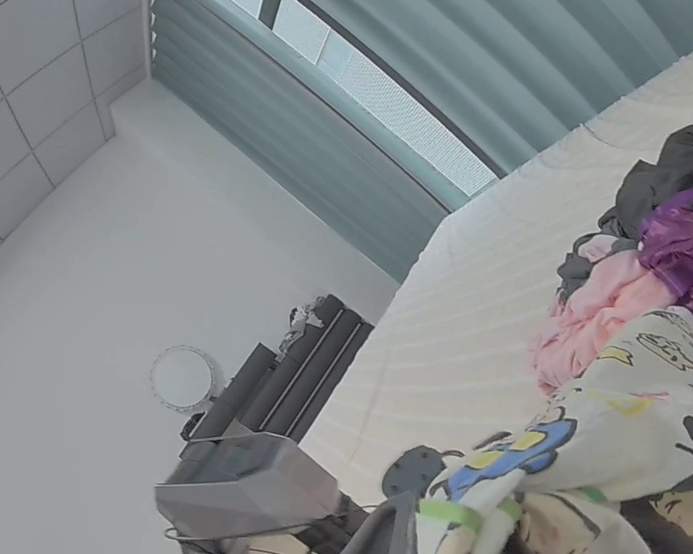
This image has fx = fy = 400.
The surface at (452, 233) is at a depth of 1.687 m.
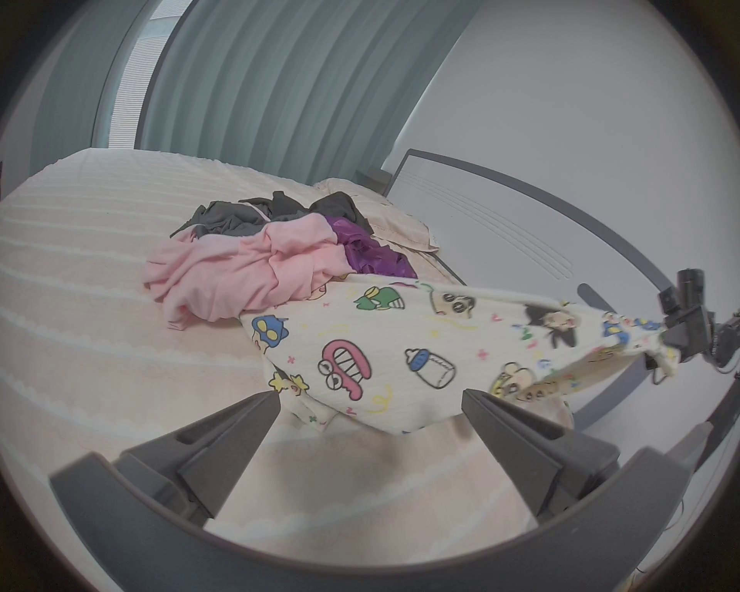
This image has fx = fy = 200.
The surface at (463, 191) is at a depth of 0.740 m.
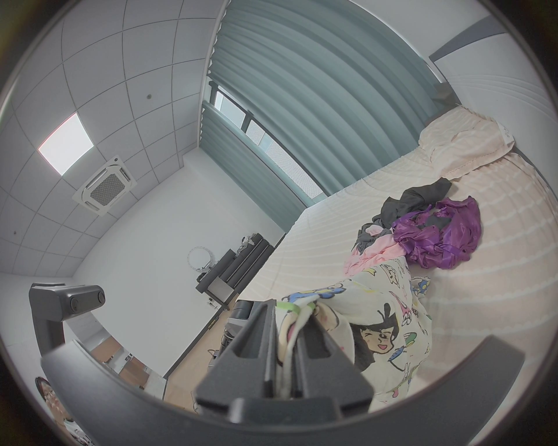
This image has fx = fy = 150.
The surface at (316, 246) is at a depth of 1.019 m.
